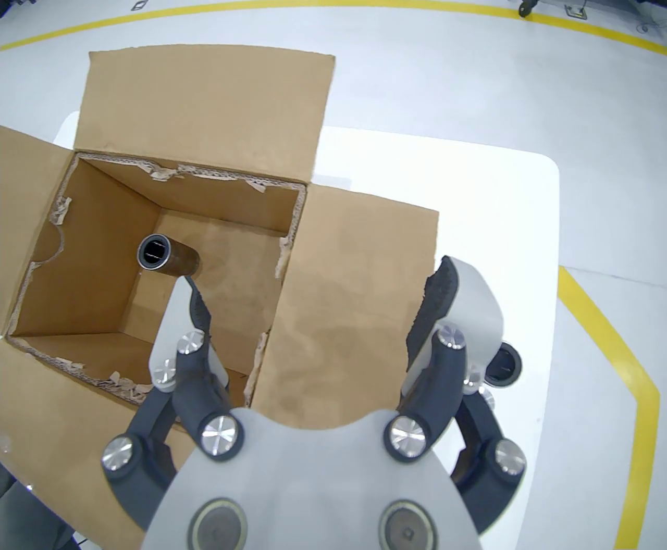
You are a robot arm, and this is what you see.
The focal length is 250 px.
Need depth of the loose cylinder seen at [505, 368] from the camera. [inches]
10.4 inches
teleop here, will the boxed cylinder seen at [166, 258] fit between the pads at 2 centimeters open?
no
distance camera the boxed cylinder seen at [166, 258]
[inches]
12.7 inches
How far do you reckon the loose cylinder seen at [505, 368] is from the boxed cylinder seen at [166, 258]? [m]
0.436 meters
